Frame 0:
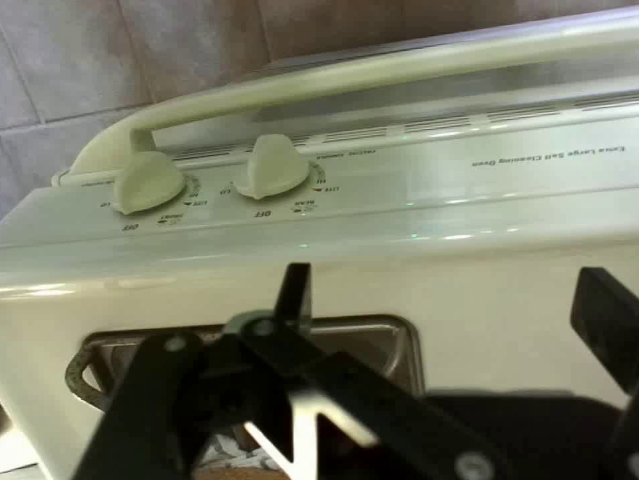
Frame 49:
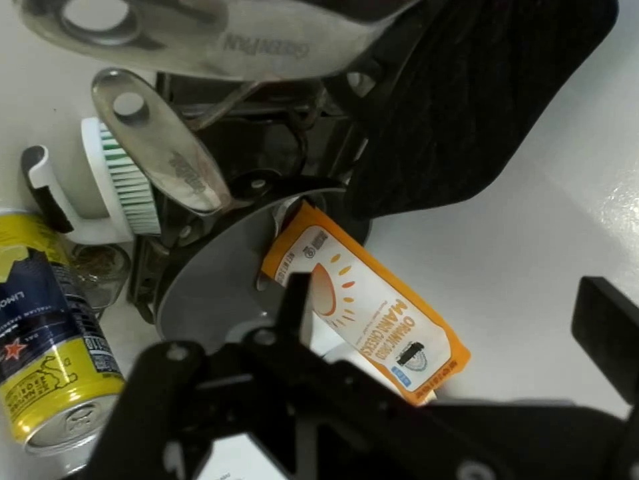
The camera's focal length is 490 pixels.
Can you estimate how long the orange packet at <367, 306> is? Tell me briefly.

0.189 m or so.

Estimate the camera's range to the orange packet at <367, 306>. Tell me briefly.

Somewhere near 0.396 m.

